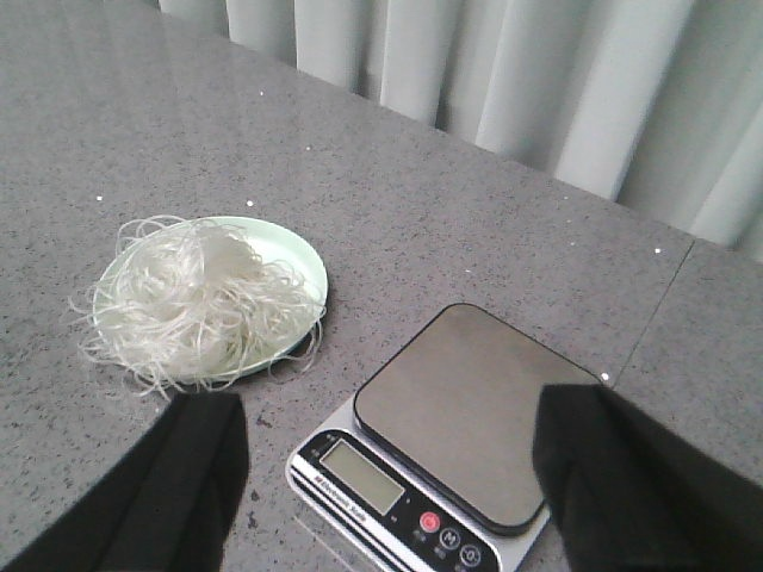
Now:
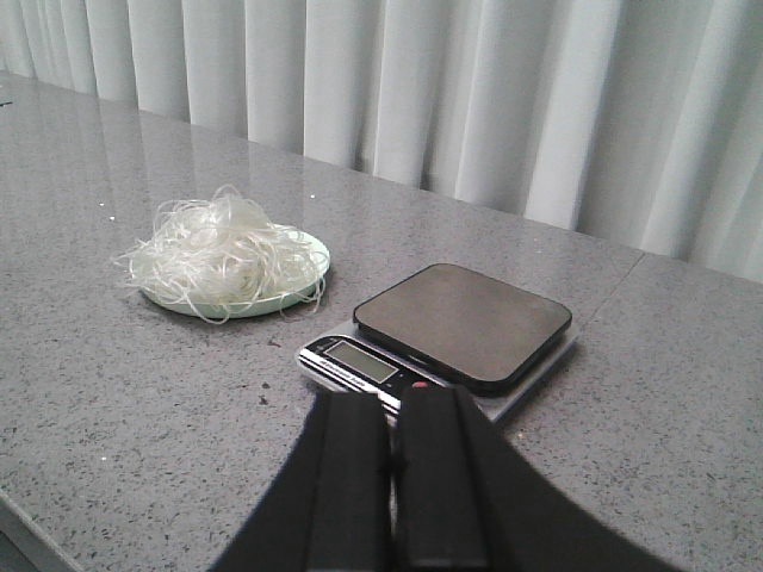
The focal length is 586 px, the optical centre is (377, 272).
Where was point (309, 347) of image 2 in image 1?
[302, 452]
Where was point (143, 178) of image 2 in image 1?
[109, 121]
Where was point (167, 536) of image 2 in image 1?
out of view
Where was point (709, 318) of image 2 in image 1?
[762, 356]
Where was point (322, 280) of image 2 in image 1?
[318, 324]
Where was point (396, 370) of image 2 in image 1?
[402, 490]
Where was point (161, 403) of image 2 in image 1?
hidden
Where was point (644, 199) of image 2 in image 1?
[704, 173]
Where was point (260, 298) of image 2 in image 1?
[246, 365]
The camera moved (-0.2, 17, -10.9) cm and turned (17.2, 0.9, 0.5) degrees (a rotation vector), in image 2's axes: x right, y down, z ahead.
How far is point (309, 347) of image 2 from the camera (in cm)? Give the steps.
In image 1: (302, 452)
Lens distortion: small
Corrected for the turn = (302, 452) rotated by (-17.2, -0.9, -0.5) degrees = (283, 673)
Shift in y = 673 − 347 = 326 px
Pixels from centre = 673 − 272 = 401 px
Depth = (focal length × move down − pixels from centre × move ahead) / shift = (586 × 17 − 401 × (-10.9)) / 326 = (9962 − (-4370.9)) / 326 = 14332.9 / 326 = 44.0 cm
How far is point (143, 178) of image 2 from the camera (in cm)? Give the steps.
In image 1: (109, 121)
Lens distortion: small
Corrected for the turn = (109, 121) rotated by (-17.2, -0.9, -0.5) degrees = (106, 302)
Shift in y = 302 − 178 = 124 px
Pixels from centre = 302 − 272 = 30 px
Depth = (focal length × move down − pixels from centre × move ahead) / shift = (586 × 17 − 30 × (-10.9)) / 124 = (9962 − (-327)) / 124 = 10289 / 124 = 83.0 cm
